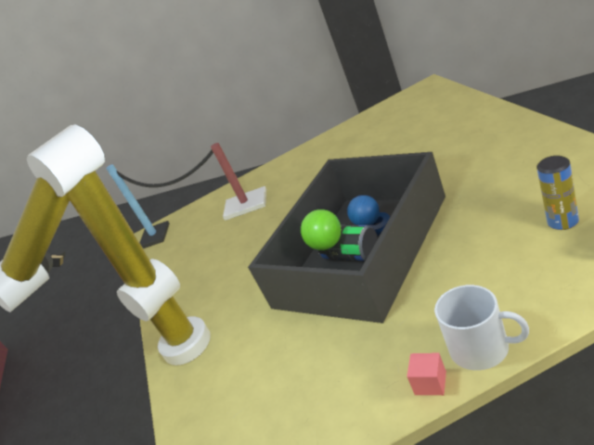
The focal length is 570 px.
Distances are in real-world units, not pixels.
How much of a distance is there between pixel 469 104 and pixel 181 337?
39.16 inches

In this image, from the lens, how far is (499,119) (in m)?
1.451

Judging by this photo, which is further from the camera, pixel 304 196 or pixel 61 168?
pixel 304 196

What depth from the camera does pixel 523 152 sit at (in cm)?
129.8

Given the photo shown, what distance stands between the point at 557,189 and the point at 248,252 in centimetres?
70.4

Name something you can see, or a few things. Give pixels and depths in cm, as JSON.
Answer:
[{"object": "ball", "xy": [363, 210], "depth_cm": 117.8}, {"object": "can", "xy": [558, 192], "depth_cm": 100.9}, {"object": "cube", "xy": [427, 374], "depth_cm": 86.0}]

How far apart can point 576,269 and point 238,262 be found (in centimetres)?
73.0

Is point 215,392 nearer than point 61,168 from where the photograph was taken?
No

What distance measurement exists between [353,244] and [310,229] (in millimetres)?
97

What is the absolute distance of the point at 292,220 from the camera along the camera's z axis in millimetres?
1233

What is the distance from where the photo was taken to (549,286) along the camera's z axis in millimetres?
967

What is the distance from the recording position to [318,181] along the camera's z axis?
4.313 feet

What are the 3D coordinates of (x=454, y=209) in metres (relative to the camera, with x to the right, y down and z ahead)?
(0.335, -0.029, 1.229)

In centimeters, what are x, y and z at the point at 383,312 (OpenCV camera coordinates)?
(15.7, 16.4, 103.9)

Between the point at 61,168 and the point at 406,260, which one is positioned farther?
the point at 406,260

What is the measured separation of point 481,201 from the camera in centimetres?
121.5

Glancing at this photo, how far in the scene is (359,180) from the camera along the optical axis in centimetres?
134.9

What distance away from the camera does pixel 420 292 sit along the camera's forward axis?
1.066 m
